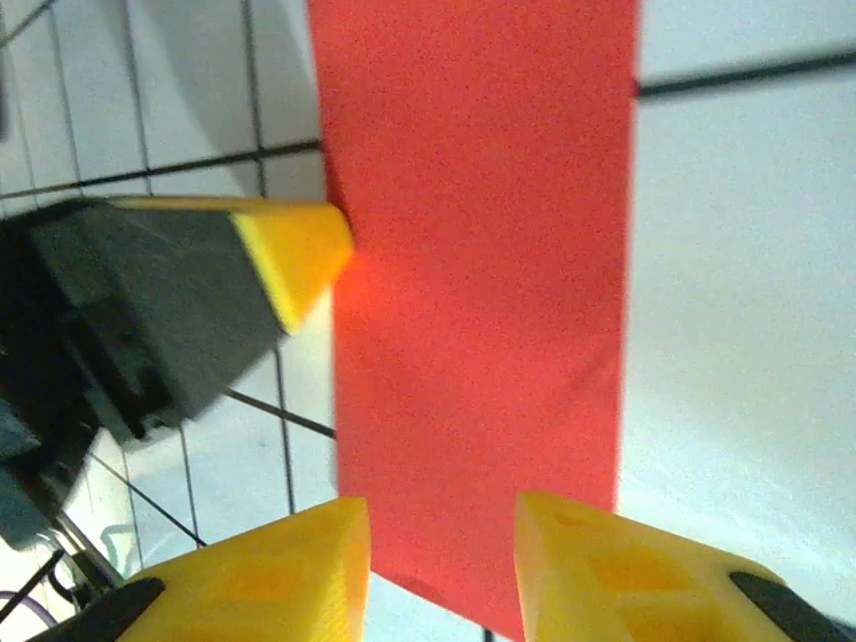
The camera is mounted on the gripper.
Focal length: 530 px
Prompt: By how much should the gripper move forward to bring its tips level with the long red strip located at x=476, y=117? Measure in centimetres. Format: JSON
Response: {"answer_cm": 6.9}

